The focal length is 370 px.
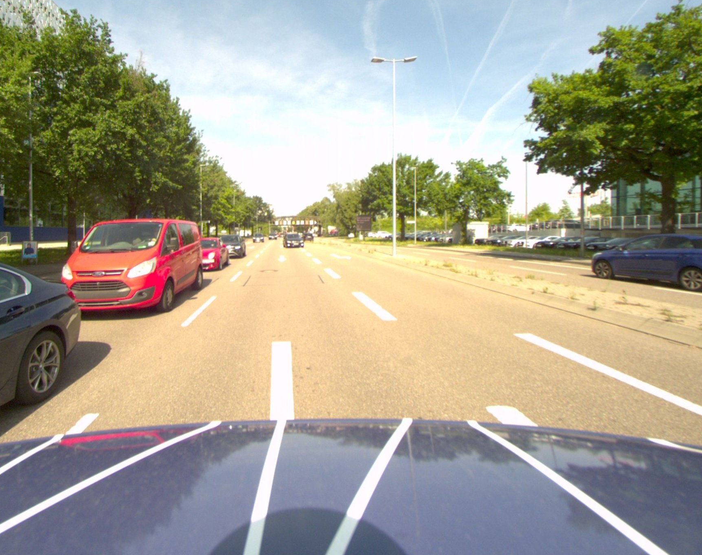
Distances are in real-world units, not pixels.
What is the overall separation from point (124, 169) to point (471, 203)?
30109mm

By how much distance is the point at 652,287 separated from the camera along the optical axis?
12.9 meters

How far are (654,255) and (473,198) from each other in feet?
97.5

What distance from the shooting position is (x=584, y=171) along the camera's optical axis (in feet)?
76.9

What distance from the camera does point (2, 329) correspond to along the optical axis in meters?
2.69

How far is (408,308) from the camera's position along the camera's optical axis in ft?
26.9

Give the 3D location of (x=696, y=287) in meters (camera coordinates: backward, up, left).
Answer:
(-10.94, -0.13, -8.21)

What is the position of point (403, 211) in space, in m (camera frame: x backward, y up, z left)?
(-60.07, 10.50, -7.58)

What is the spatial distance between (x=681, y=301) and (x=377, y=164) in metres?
54.6

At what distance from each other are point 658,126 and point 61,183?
30802 millimetres

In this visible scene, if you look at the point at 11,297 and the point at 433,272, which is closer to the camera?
the point at 11,297

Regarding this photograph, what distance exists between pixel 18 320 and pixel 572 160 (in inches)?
887

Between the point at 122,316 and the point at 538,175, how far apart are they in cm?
2209

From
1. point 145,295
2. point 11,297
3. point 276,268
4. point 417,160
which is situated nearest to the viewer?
point 11,297

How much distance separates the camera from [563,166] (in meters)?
22.9

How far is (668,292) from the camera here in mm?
11947

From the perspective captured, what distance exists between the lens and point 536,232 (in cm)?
6022

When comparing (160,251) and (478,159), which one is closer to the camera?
(160,251)

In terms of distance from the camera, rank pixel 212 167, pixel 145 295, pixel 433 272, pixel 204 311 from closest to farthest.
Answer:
1. pixel 145 295
2. pixel 204 311
3. pixel 433 272
4. pixel 212 167

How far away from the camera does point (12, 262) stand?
17554 mm

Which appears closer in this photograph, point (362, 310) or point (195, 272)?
point (362, 310)

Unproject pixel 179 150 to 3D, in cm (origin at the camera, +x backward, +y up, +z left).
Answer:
(-2921, 1097, 1497)

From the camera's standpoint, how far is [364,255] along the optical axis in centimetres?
2329
